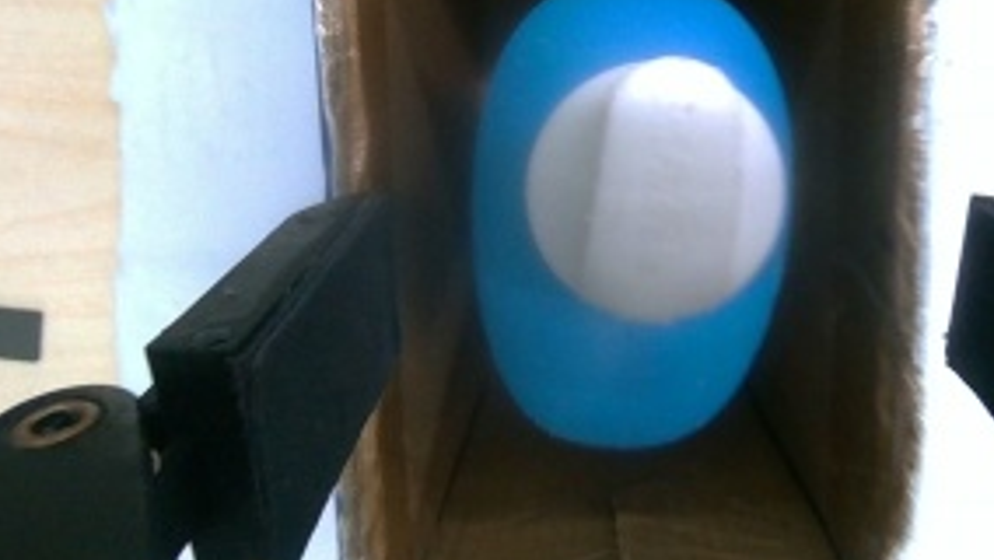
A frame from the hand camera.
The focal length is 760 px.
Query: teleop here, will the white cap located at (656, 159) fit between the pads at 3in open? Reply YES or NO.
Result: YES
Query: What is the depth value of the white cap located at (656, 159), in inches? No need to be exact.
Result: Maybe 3in.
